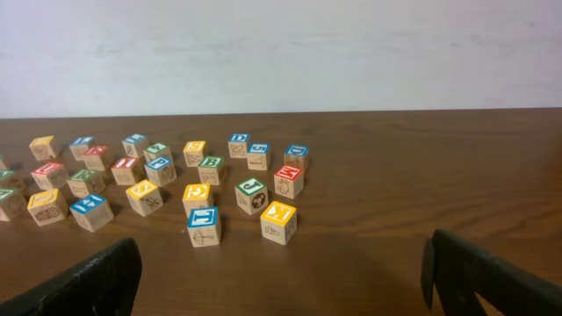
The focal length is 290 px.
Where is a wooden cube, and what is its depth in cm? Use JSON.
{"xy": [277, 219], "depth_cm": 30.1}
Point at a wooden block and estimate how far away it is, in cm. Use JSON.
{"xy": [47, 207], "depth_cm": 34.4}
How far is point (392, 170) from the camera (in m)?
0.420
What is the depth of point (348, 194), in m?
0.379
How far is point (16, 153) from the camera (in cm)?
52.1
